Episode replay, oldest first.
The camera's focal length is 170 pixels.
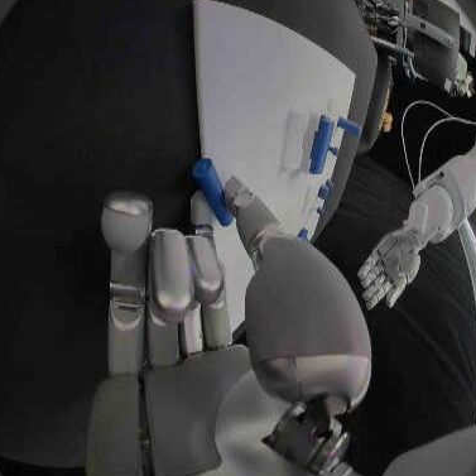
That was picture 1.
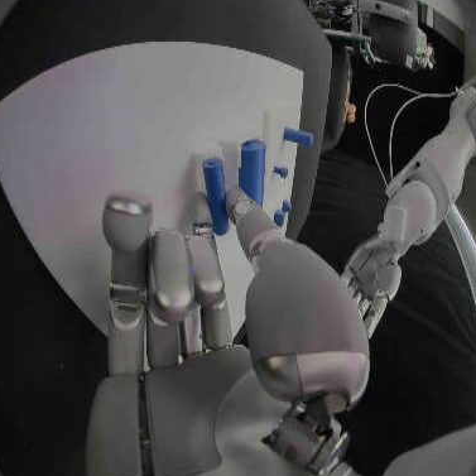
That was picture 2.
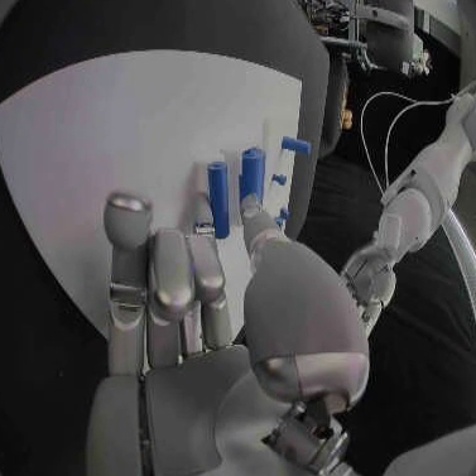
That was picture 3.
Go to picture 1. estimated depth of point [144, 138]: 0.085 m
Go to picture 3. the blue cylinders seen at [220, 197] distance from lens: 0.134 m
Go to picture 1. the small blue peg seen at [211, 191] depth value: 0.121 m
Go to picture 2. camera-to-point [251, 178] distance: 0.154 m
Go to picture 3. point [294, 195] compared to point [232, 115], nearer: Point [232, 115]
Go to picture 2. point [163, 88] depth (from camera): 0.086 m
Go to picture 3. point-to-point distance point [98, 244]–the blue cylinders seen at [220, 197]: 0.091 m
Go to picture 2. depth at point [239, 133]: 0.161 m
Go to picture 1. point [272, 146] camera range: 0.167 m
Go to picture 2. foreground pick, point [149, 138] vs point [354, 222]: Point [149, 138]
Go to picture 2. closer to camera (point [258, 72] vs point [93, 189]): Point [93, 189]
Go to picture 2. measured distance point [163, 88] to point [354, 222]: 1.645 m
